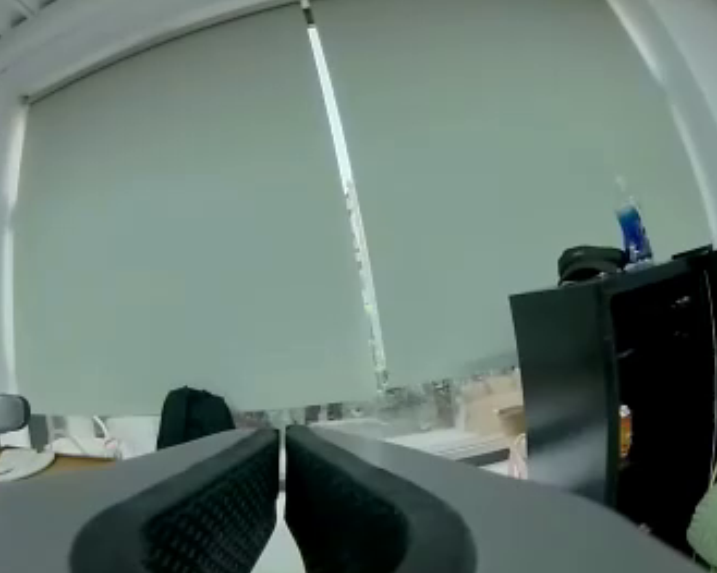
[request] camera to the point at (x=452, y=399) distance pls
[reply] Roughly 153.7 cm from the viewpoint.
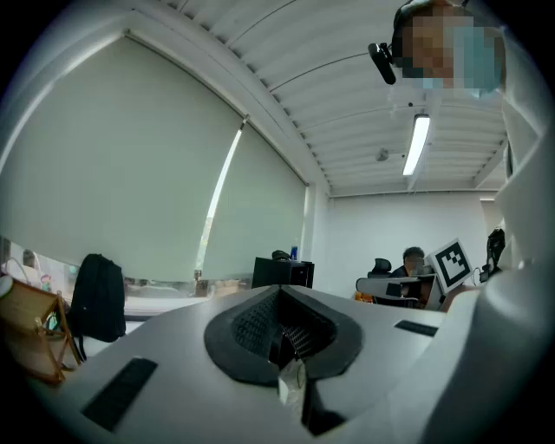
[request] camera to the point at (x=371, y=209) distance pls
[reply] Roughly 273.7 cm from the viewpoint.
